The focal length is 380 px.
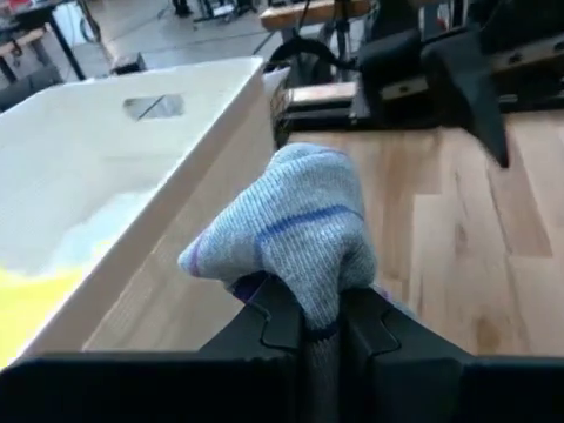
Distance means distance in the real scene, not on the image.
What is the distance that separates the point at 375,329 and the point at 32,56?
436.0 centimetres

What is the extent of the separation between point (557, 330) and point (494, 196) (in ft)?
0.614

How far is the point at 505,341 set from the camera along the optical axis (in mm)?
321

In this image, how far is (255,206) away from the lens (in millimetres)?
92

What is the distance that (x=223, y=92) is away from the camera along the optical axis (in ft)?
1.267

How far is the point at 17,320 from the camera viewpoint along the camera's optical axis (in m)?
0.234

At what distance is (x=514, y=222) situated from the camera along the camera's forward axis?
1.386 ft

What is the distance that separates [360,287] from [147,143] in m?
0.424

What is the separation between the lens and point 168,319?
0.742ft

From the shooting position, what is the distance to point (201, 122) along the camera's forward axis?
1.367 ft

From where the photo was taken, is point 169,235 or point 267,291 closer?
point 267,291

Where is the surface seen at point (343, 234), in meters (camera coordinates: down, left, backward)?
(0.005, -0.014, -0.085)

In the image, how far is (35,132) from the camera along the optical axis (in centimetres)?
43.9

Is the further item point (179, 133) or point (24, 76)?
point (24, 76)

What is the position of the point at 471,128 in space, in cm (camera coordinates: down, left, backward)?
(-4.7, -10.8, -22.0)

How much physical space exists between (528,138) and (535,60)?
1.261 ft

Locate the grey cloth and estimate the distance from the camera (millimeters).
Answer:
(308,296), 79 millimeters

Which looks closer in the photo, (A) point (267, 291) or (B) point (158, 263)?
(A) point (267, 291)
